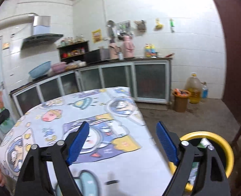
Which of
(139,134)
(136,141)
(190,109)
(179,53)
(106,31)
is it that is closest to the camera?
(136,141)

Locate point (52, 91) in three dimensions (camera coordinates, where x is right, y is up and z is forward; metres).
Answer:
(-1.228, 0.116, 1.528)

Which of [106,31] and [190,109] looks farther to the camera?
[106,31]

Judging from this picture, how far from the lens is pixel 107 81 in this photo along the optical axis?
1635mm

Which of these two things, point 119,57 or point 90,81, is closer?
point 119,57

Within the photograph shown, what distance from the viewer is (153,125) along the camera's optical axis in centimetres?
113.2

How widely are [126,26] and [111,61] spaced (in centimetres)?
80.5

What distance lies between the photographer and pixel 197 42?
3.768 feet

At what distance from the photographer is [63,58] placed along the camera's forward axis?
2.086m

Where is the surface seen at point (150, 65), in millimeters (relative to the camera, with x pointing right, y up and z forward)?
(382, 422, 1234)

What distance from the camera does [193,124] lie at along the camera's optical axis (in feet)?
3.162

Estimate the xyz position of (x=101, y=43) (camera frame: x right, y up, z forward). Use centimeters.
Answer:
(-44.4, 120.4, 200.8)

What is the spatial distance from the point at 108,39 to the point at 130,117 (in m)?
1.988

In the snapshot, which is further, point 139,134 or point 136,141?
point 139,134

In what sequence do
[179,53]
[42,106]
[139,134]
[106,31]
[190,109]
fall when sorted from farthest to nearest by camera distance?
[106,31] → [179,53] → [190,109] → [42,106] → [139,134]

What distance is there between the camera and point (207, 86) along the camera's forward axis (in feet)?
4.383

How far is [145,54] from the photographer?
65.69 inches

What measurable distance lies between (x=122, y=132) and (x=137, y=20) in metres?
1.942

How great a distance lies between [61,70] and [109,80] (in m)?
1.082

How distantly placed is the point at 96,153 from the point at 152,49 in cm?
170.4

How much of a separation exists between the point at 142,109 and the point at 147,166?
1.343 meters

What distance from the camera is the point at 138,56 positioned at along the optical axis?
1.769 meters

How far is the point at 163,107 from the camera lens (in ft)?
4.532
